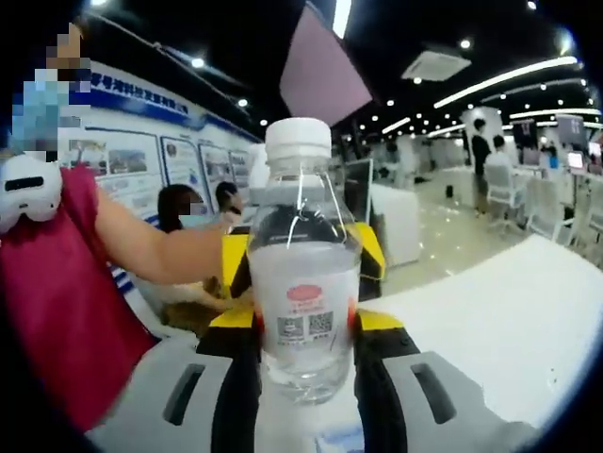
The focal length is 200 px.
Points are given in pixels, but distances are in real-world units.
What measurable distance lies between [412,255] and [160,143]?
9.337 feet

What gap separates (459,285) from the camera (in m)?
0.444

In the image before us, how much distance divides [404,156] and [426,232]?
266.7 cm

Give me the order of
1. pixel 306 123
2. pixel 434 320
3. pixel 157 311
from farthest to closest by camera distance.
1. pixel 157 311
2. pixel 434 320
3. pixel 306 123

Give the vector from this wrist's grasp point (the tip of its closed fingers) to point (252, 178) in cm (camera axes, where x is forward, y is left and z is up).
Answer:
(6.1, 6.3, 9.8)

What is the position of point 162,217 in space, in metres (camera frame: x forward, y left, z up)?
(0.687, 0.603, 0.020)

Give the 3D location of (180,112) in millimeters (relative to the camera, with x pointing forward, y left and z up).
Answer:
(1829, 1535, 1341)

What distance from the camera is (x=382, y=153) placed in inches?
183.99

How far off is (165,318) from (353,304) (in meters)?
1.105

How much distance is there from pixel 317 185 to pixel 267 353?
8.3 cm

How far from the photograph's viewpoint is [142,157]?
4.099ft

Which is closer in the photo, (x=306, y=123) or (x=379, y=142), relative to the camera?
(x=306, y=123)

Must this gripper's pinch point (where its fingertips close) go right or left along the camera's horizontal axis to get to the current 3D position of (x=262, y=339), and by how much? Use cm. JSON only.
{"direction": "left", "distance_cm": 3.2}

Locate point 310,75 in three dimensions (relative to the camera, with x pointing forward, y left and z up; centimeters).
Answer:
(51.4, -1.5, 46.9)

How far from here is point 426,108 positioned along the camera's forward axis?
12.802 feet

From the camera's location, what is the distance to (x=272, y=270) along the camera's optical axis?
7.4cm

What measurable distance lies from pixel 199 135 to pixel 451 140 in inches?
211.57

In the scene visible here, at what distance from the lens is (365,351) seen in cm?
6.7

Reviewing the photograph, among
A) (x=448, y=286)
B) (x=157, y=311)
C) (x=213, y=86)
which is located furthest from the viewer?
(x=213, y=86)

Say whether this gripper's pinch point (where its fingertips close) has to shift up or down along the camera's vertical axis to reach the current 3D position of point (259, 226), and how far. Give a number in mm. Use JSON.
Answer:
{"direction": "up", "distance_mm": 54}

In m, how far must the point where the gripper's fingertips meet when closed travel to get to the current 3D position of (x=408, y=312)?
0.431

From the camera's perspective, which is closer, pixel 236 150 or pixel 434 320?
pixel 434 320

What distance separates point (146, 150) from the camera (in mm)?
1296

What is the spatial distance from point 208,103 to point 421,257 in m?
3.677

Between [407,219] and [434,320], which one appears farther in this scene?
[407,219]

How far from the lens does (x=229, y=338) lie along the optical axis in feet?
0.235

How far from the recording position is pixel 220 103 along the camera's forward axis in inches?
107.00
